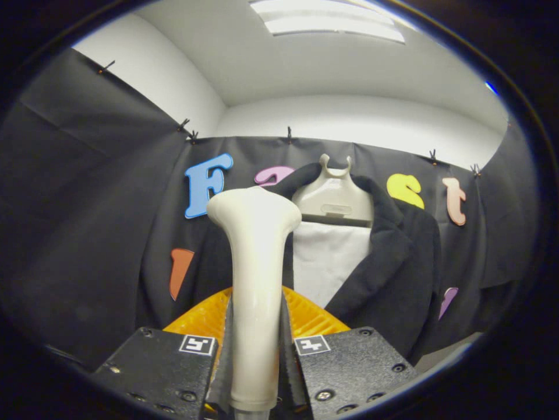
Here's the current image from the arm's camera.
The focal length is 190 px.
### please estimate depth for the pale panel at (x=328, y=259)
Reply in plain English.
Looking through the camera, the pale panel at (x=328, y=259) is about 0.221 meters away.

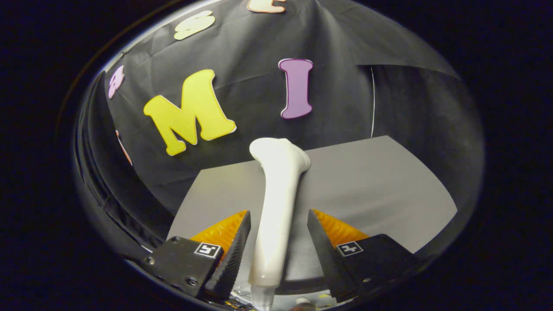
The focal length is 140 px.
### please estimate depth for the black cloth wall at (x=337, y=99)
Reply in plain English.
Looking through the camera, the black cloth wall at (x=337, y=99) is about 0.499 meters away.

